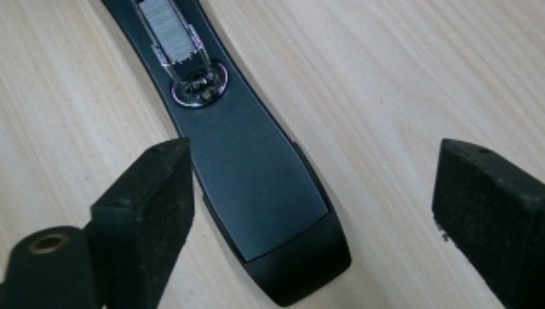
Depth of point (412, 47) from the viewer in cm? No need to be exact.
19
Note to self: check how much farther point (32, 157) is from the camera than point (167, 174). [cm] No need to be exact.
11
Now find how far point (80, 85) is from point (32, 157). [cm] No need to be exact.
4
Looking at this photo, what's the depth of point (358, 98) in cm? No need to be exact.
19
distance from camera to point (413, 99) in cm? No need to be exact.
19
